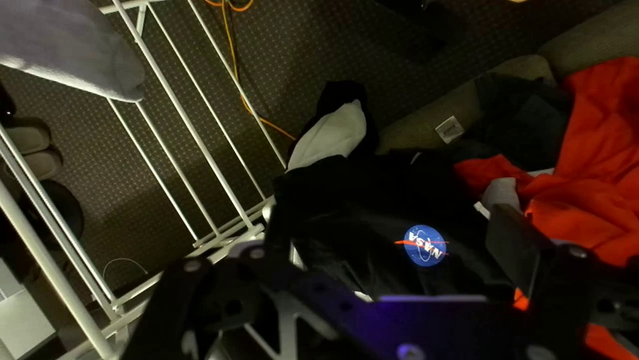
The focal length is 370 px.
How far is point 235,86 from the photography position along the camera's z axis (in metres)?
1.280

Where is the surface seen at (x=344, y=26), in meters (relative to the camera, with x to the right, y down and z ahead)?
(0.072, -0.499, 1.184)

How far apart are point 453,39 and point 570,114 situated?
0.635 m

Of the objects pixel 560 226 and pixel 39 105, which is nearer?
pixel 560 226

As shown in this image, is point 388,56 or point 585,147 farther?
point 388,56

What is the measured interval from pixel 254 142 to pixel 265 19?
41.2 centimetres

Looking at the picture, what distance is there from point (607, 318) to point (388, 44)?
1.172 m

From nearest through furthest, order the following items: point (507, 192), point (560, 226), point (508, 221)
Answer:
point (508, 221) < point (560, 226) < point (507, 192)

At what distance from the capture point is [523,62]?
2.483 feet

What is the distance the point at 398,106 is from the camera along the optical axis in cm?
120.9

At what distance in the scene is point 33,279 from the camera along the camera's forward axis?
153.7 cm

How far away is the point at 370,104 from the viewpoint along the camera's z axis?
1.225m

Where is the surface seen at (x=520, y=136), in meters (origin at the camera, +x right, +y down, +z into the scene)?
(0.332, -0.073, 0.611)

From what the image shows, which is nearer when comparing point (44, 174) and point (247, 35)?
point (247, 35)

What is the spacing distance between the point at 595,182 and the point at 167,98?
1292mm

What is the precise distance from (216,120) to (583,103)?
3.505 feet

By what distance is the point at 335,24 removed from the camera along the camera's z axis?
3.893 feet

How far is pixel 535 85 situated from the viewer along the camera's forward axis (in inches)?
25.14

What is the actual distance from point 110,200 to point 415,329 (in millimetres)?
1631

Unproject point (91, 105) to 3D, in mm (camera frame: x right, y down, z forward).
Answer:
(-878, -287, 1394)

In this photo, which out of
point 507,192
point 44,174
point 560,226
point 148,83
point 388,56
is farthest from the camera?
point 44,174

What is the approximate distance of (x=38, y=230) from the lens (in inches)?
55.26

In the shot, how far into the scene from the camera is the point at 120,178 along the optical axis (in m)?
1.436
